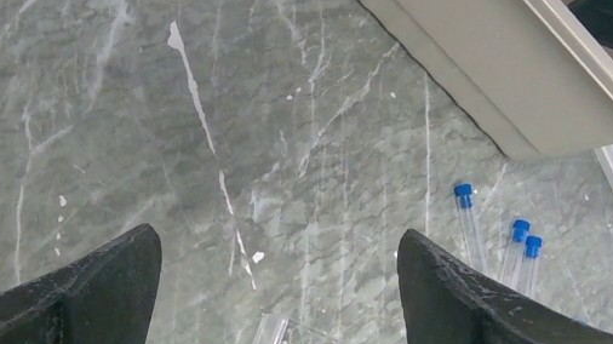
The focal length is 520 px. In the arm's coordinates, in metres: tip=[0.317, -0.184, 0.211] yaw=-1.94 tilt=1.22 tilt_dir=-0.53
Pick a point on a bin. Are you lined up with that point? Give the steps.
Bin: at (559, 95)
Spot straight below the gripper: (164, 290)
Gap right in the image ≈ 0.246 m
Gap up in the image ≈ 0.137 m
Image right, in the arm's axes = (cos(yaw), sin(yaw)) = (cos(-1.94), sin(-1.94)) = (-0.361, -0.933)
Image up, in the arm's axes = (-sin(yaw), cos(yaw)) = (0.933, -0.361)
Move = gap right × image right + gap up × image up = 0.246 × (-0.361, -0.933) + 0.137 × (0.933, -0.361) = (0.039, -0.279) m
New position = tip + move = (0.317, -0.184) + (0.039, -0.279) = (0.356, -0.463) m
Length of the move = √(0.039² + (-0.279)²) = 0.282 m
Lined up (within 0.02 m)? 0.282 ≥ 0.02, so no
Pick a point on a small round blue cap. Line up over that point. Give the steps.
Small round blue cap: at (533, 242)
Spot straight below the gripper: (164, 290)
Gap right in the image ≈ 0.304 m
Gap up in the image ≈ 0.051 m
Image right, in the arm's axes = (cos(yaw), sin(yaw)) = (cos(-1.94), sin(-1.94)) = (-0.361, -0.933)
Image up, in the arm's axes = (-sin(yaw), cos(yaw)) = (0.933, -0.361)
Move = gap right × image right + gap up × image up = 0.304 × (-0.361, -0.933) + 0.051 × (0.933, -0.361) = (-0.062, -0.302) m
New position = tip + move = (0.317, -0.184) + (-0.062, -0.302) = (0.255, -0.486) m
Length of the move = √((-0.062)² + (-0.302)²) = 0.308 m
Lined up already (within 0.02 m)? 0.308 ≥ 0.02, so no
